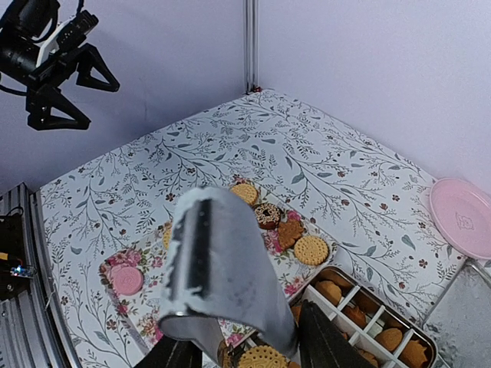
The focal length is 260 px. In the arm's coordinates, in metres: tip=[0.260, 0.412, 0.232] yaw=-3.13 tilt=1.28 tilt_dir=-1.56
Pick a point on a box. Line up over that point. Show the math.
Box: pixel (418, 356)
Going straight down, the gripper lands at: (250, 316)
Gap right in the picture ≈ 0.184 m
Gap up in the picture ≈ -0.017 m
Picture right, in the arm's axes = (cos(yaw), sin(yaw)) = (cos(-3.13), sin(-3.13)) = (-1.000, -0.012)
Picture up, in the arm's axes = (-sin(yaw), cos(yaw)) = (0.012, -1.000)
Move = gap right × picture right + gap up × picture up = 0.184 × (-1.000, -0.012) + (-0.017) × (0.012, -1.000) = (-0.184, 0.015) m
Goal = tip + move = (0.260, 0.412) + (-0.184, 0.015) = (0.076, 0.427) m
Length of the move = √((-0.184)² + 0.015²) = 0.185 m
Lined up before moving (within 0.02 m)? 0.185 ≥ 0.02, so no
